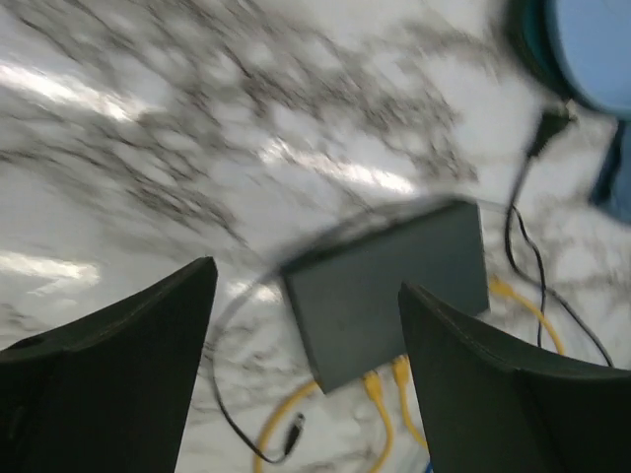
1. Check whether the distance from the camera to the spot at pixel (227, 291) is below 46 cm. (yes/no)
yes
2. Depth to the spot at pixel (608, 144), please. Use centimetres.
~37.1 cm
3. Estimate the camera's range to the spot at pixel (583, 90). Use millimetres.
~300 mm
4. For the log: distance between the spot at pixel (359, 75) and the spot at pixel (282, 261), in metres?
~0.137 m
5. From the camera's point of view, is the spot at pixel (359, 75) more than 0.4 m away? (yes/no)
no
